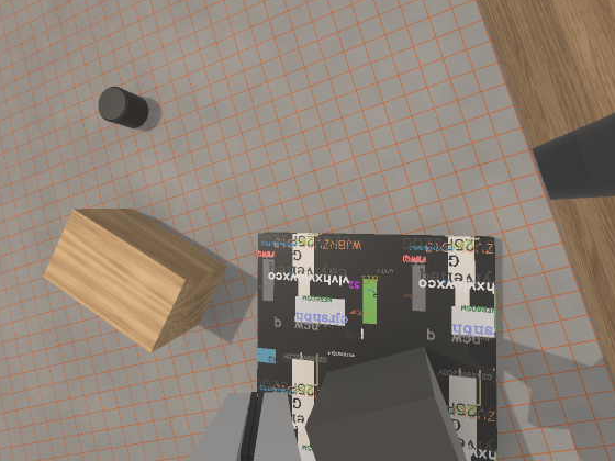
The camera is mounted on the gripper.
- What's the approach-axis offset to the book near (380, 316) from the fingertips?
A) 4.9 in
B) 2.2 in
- A) 4.9 in
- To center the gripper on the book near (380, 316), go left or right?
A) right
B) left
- A) right
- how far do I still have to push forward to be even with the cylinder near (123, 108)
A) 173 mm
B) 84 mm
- A) 173 mm
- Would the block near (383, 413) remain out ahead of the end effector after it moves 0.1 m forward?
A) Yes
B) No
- B) No
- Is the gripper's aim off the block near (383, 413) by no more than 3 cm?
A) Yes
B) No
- B) No
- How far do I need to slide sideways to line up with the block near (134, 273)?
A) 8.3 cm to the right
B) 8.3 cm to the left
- B) 8.3 cm to the left
